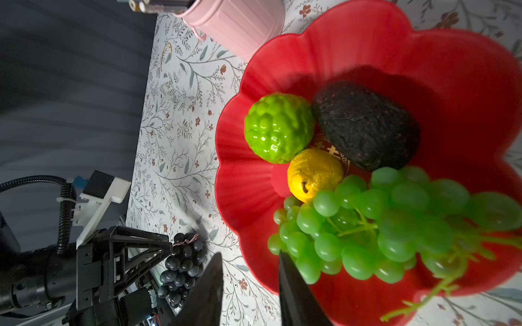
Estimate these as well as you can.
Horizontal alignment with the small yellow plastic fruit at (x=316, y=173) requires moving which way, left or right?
Looks like right.
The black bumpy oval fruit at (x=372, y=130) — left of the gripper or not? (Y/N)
N.
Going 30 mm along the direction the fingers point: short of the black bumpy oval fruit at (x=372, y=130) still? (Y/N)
Y.
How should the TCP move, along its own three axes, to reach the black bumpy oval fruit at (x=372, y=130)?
You'd move 3.5 in right, 1.8 in up and 2.4 in forward.
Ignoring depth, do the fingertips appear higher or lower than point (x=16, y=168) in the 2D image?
The fingertips are lower in the 2D image.
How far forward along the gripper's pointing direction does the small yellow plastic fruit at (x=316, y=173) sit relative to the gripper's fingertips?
Roughly 2.8 in ahead of the tips.
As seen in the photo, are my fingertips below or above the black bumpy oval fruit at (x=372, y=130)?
The fingertips appear below the black bumpy oval fruit at (x=372, y=130) in the photo.
